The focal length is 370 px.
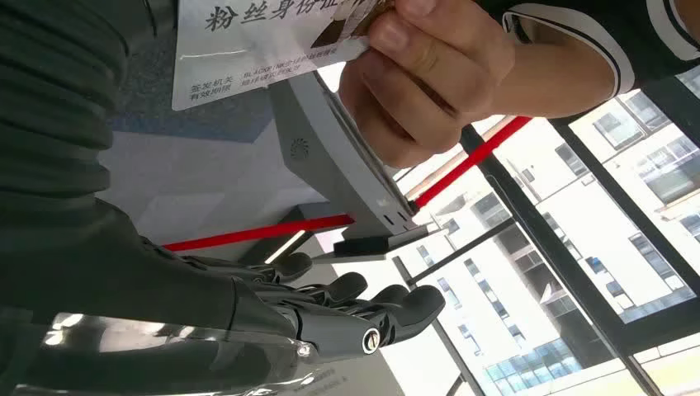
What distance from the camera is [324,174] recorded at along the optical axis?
1.323 m

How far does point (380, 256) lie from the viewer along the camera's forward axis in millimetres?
1142

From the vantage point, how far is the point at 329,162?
1306 mm

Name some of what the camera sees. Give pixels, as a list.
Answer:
- white ID card (265,42)
